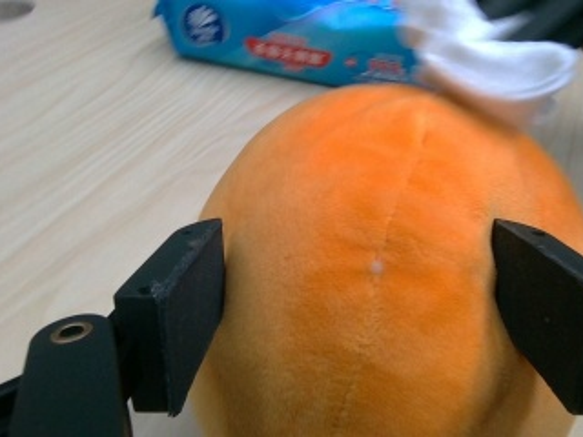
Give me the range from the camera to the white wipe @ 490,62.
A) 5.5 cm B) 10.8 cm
B
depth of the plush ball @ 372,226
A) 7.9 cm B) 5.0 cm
A
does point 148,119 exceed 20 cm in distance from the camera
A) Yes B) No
A
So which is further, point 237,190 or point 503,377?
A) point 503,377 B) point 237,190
B
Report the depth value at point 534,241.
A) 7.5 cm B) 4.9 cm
A
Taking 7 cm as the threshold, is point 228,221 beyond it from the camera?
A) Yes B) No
A
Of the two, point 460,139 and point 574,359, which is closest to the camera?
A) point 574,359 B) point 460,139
A
